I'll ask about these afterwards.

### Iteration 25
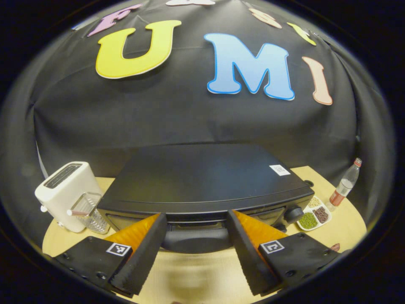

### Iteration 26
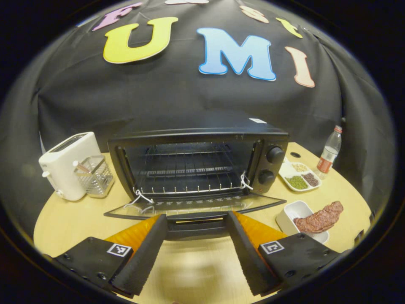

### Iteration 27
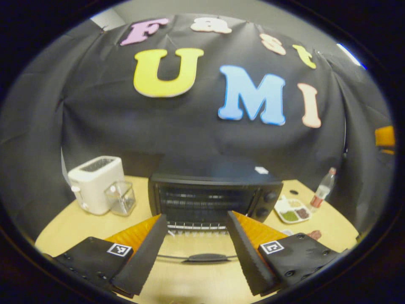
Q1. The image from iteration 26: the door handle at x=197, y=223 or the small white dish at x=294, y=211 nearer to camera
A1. door handle

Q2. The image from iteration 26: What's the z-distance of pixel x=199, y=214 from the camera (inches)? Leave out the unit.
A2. 5.8

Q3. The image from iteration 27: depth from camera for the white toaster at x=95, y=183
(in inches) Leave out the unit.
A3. 12.0

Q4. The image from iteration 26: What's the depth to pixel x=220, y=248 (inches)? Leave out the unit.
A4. 7.2

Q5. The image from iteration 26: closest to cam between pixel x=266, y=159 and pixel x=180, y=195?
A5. pixel x=266, y=159

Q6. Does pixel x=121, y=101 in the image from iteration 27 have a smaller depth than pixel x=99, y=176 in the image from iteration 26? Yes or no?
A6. no

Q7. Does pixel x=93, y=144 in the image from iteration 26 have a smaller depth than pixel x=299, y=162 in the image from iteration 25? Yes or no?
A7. yes

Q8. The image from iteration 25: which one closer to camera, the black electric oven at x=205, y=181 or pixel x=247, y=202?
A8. pixel x=247, y=202

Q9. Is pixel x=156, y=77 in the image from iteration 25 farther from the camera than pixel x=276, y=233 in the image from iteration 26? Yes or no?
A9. yes

